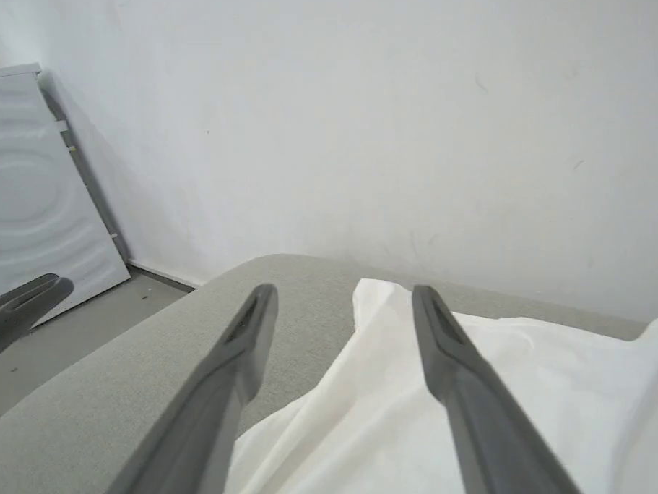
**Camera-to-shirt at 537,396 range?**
0.256 m or so.

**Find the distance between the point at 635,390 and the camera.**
Roughly 0.244 m from the viewpoint.

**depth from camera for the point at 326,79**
The camera is 0.586 m from the point at 326,79.

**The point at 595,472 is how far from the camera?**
The depth is 0.195 m.

